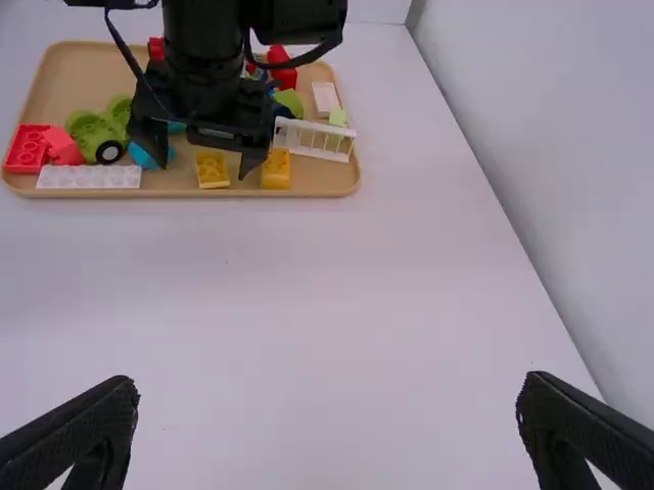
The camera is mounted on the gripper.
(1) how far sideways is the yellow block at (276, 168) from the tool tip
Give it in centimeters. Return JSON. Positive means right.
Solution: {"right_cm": -6.1}
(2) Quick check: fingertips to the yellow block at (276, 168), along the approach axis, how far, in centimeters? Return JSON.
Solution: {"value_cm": 37.4}
